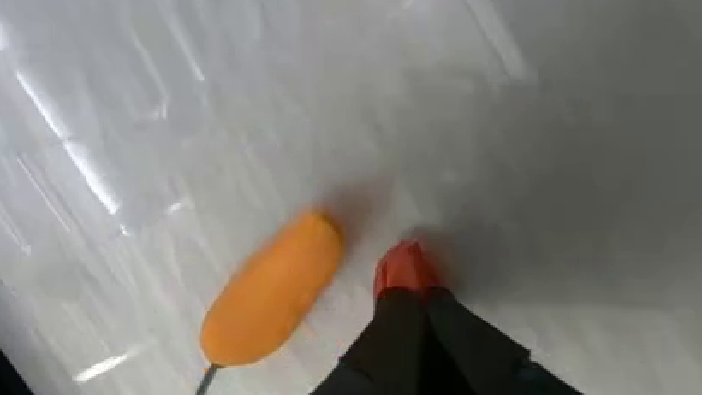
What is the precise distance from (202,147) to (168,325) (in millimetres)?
57

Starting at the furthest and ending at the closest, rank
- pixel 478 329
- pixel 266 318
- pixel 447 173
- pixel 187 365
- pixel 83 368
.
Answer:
1. pixel 83 368
2. pixel 187 365
3. pixel 266 318
4. pixel 447 173
5. pixel 478 329

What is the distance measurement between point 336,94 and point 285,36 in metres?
0.01

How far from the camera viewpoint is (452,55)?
9.4cm

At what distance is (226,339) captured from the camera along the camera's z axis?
12.7 cm

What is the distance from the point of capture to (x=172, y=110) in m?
0.13

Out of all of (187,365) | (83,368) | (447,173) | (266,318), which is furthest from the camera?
(83,368)

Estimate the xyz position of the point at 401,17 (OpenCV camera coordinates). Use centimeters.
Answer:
(0.9, -3.1, 9.6)

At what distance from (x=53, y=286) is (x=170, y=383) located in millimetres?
47

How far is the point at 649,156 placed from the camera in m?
0.09

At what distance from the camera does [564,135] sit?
0.09 m

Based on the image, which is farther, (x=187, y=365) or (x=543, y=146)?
(x=187, y=365)

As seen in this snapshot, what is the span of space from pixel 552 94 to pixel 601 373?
53 mm

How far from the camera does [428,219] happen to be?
10.7 cm

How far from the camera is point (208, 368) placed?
6.01 inches

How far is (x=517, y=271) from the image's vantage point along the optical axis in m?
0.10

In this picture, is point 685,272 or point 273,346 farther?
point 273,346

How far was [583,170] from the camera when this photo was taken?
91mm

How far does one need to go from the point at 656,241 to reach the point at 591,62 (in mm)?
32

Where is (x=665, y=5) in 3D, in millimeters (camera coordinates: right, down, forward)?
(45, -28, 78)

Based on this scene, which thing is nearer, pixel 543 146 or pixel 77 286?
pixel 543 146

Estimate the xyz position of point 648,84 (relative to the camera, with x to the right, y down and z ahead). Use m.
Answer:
(0.045, -0.017, 0.082)

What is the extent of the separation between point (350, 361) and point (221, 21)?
0.07m
